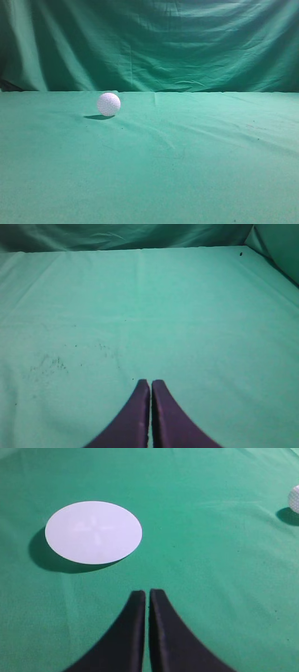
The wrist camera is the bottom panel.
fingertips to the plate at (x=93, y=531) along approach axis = 22.6 cm
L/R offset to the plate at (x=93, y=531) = 6.7 cm left
